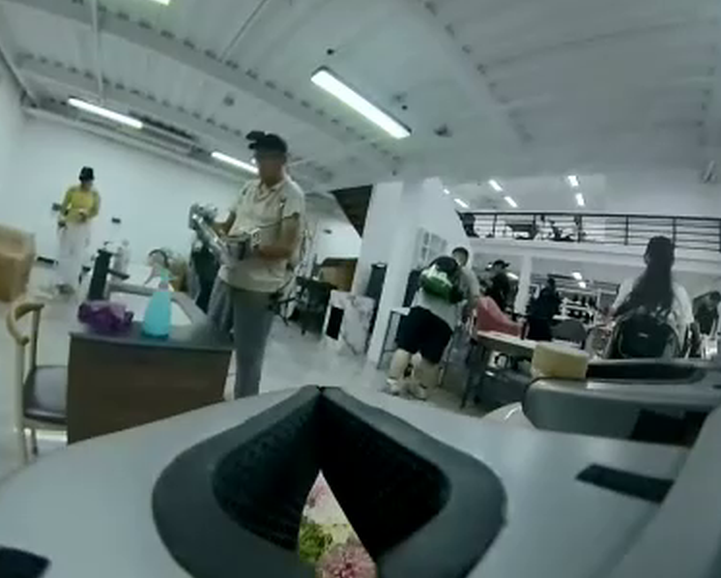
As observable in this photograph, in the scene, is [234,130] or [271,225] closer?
[271,225]

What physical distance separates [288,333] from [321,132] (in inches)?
112.39

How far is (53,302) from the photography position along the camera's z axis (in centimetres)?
223.0

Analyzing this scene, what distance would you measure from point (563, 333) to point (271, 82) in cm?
464.0

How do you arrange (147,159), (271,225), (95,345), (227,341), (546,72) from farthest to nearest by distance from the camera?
(147,159), (546,72), (271,225), (227,341), (95,345)

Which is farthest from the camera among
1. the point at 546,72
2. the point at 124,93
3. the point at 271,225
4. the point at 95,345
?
the point at 124,93

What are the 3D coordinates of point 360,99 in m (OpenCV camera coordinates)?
(0.039, -1.653, 2.231)

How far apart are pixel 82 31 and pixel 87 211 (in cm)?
205.7

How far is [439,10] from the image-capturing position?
55.95 inches

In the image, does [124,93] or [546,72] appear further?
[124,93]

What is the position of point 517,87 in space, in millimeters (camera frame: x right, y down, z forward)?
(1437, -1688, 2070)

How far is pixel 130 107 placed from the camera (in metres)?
2.72

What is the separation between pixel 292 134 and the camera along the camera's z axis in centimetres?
370.7

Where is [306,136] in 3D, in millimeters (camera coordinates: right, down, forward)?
(-738, -2174, 3727)

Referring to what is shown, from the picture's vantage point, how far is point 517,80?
6.445ft

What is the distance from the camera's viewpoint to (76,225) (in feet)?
7.94

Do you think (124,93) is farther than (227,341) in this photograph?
Yes

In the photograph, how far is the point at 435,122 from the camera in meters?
2.92

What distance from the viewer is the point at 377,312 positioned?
402.4cm

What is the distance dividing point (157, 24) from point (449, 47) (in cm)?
254.7

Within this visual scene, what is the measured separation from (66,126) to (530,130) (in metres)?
6.24

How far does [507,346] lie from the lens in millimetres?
2735

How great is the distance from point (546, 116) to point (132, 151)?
18.114ft
